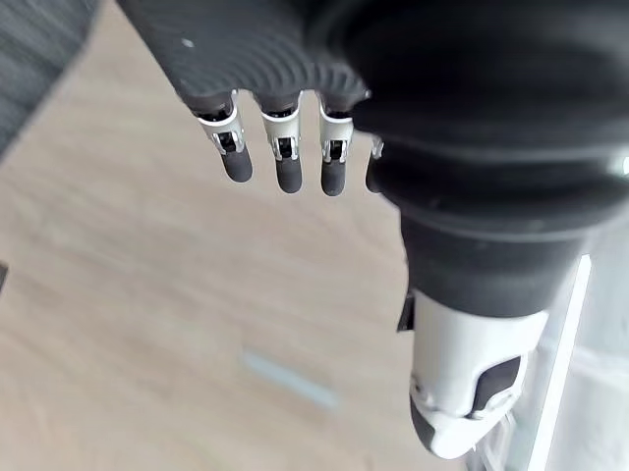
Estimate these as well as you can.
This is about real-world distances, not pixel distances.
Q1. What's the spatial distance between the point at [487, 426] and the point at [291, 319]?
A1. 40.6 cm

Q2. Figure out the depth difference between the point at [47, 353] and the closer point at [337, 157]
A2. 39.7 cm

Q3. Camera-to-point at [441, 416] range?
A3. 6.7 cm

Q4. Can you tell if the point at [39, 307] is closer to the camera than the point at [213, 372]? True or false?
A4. False

